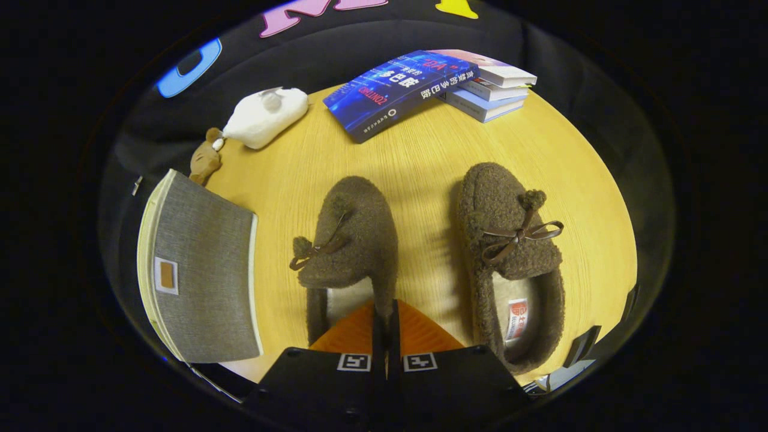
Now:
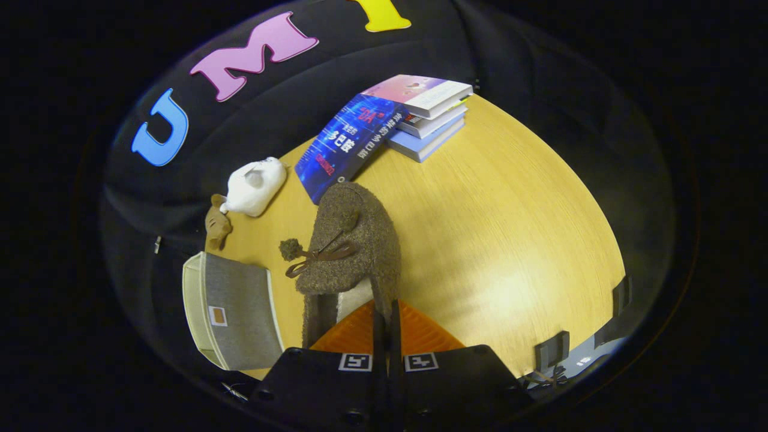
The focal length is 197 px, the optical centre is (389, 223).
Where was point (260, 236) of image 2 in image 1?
[256, 175]
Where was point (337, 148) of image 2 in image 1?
[393, 83]
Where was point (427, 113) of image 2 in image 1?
[500, 80]
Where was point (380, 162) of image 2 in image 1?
[435, 112]
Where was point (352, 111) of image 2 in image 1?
[413, 60]
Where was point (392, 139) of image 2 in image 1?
[456, 93]
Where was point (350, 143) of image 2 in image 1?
[413, 80]
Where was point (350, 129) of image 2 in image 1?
[412, 71]
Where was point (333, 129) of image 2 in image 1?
[387, 69]
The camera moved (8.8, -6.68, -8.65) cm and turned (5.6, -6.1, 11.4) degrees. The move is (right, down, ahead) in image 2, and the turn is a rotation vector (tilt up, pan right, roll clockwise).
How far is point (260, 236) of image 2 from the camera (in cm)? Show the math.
In image 1: (256, 175)
Lens distortion: too large to triangulate
Depth ~ 43.9 cm
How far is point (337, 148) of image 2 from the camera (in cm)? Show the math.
In image 1: (393, 83)
Lens distortion: too large to triangulate
Depth ~ 36.2 cm
